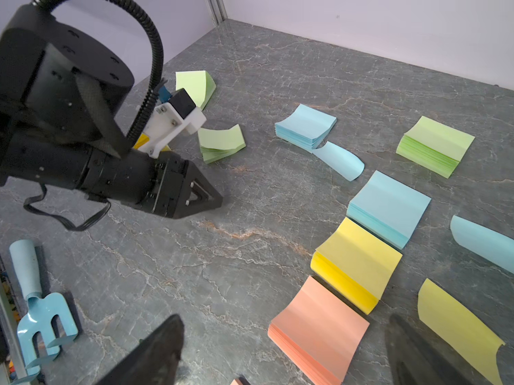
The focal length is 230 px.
The distance from the gripper fingertips to the curled blue page at x=486, y=242 is what?
[A] 43.6 centimetres
[B] 28.9 centimetres
[C] 19.2 centimetres
[B] 28.9 centimetres
